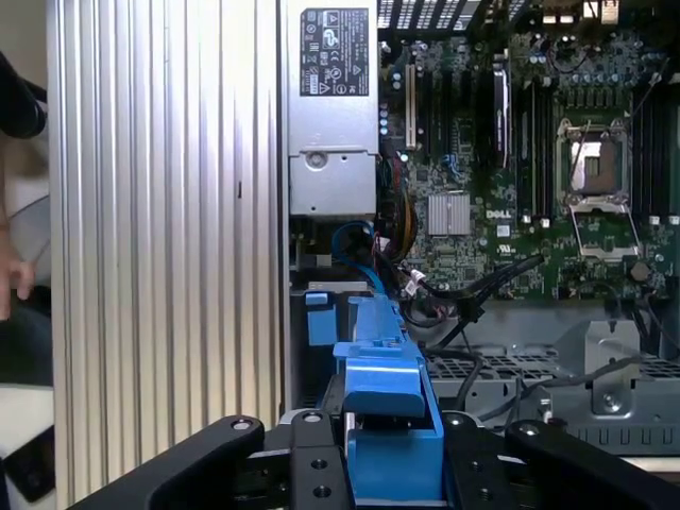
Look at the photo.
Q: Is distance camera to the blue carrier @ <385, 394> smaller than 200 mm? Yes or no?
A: yes
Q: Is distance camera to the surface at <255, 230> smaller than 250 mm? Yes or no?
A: no
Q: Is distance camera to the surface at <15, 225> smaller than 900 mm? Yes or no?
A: yes
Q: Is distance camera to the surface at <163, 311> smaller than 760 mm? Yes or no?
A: yes
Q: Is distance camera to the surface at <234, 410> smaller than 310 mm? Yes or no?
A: no
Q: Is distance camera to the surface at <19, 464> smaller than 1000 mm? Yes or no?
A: yes
